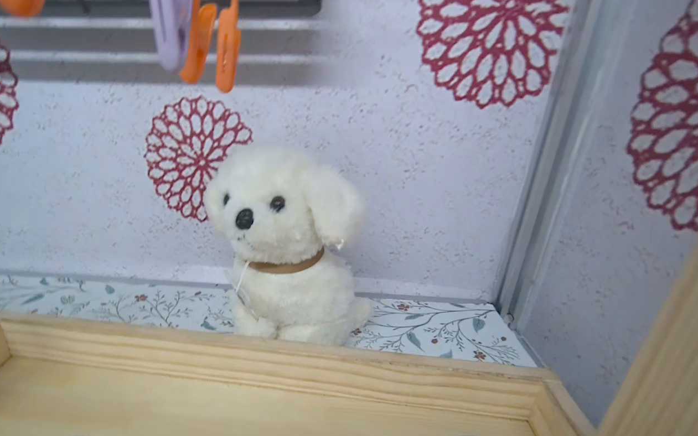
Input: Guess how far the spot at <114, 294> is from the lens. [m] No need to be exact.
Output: 0.47
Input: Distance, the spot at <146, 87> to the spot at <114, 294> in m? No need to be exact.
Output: 0.28
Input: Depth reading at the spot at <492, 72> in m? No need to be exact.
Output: 0.53
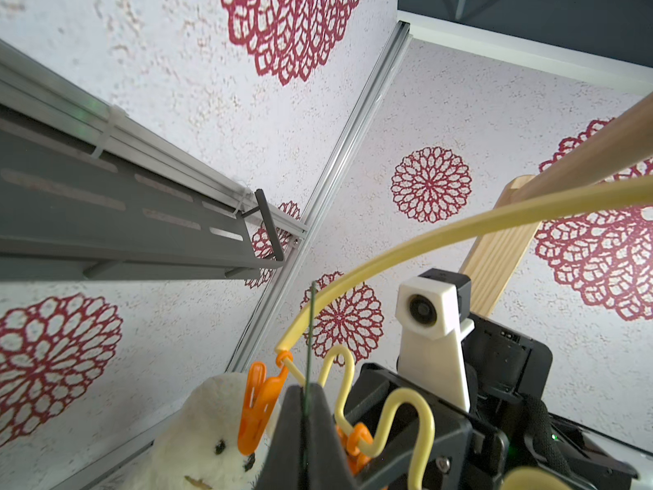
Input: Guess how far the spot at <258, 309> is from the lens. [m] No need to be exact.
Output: 0.68
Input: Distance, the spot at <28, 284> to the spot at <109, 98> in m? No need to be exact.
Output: 0.17
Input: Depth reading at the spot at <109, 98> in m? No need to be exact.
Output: 0.22
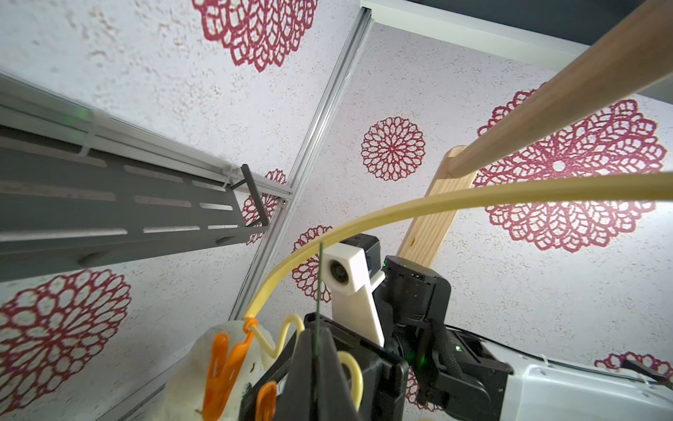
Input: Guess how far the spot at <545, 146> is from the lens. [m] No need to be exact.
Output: 0.57
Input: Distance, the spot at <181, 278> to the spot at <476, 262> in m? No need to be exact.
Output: 0.67
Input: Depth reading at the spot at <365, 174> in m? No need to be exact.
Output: 0.67
